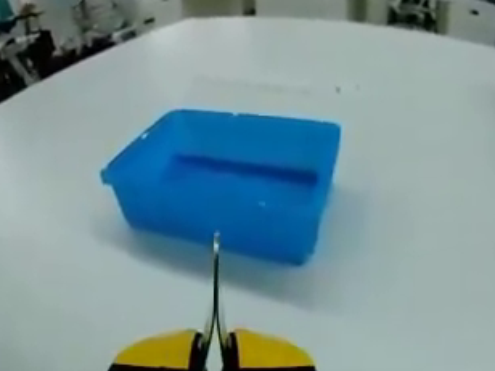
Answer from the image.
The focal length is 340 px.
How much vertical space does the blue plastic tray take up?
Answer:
5.3 centimetres
